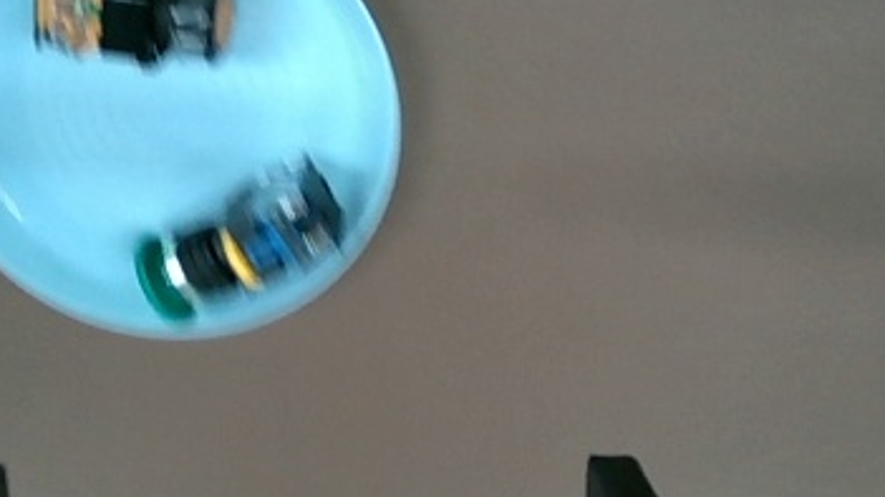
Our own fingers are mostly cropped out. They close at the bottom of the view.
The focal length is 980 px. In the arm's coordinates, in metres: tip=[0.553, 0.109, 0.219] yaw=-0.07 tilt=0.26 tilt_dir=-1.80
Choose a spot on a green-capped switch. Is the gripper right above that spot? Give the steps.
Green-capped switch: pixel (238, 245)
Where the gripper would land: (361, 75)
Gap right in the image ≈ -0.047 m
Gap up in the image ≈ -0.057 m
Image right, in the arm's axes = (cos(yaw), sin(yaw)) = (cos(-0.07), sin(-0.07)) = (0.998, -0.070)
Image up, in the arm's axes = (-sin(yaw), cos(yaw)) = (0.070, 0.998)
Move = gap right × image right + gap up × image up = -0.047 × (0.998, -0.070) + (-0.057) × (0.070, 0.998) = (-0.051, -0.054) m
Target = tip + move = (0.553, 0.109) + (-0.051, -0.054) = (0.502, 0.055) m
Distance to move = √((-0.051)² + (-0.054)²) = 0.074 m
Lined up (within 0.02 m)? 0.074 ≥ 0.02, so no
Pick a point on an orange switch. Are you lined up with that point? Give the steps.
Orange switch: pixel (134, 8)
Where the gripper would land: (361, 75)
Gap right in the image ≈ -0.079 m
Gap up in the image ≈ 0.034 m
Image right, in the arm's axes = (cos(yaw), sin(yaw)) = (cos(-0.07), sin(-0.07)) = (0.998, -0.070)
Image up, in the arm's axes = (-sin(yaw), cos(yaw)) = (0.070, 0.998)
Move = gap right × image right + gap up × image up = -0.079 × (0.998, -0.070) + 0.034 × (0.070, 0.998) = (-0.076, 0.039) m
Target = tip + move = (0.553, 0.109) + (-0.076, 0.039) = (0.477, 0.148) m
Distance to move = √((-0.076)² + 0.039²) = 0.085 m
Lined up (within 0.02 m)? 0.085 ≥ 0.02, so no
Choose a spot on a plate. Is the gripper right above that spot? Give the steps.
Plate: pixel (31, 170)
Where the gripper would land: (361, 75)
Gap right in the image ≈ -0.136 m
Gap up in the image ≈ -0.040 m
Image right, in the arm's axes = (cos(yaw), sin(yaw)) = (cos(-0.07), sin(-0.07)) = (0.998, -0.070)
Image up, in the arm's axes = (-sin(yaw), cos(yaw)) = (0.070, 0.998)
Move = gap right × image right + gap up × image up = -0.136 × (0.998, -0.070) + (-0.040) × (0.070, 0.998) = (-0.139, -0.030) m
Target = tip + move = (0.553, 0.109) + (-0.139, -0.030) = (0.414, 0.079) m
Distance to move = √((-0.139)² + (-0.030)²) = 0.142 m
Lined up (within 0.02 m)? 0.142 ≥ 0.02, so no
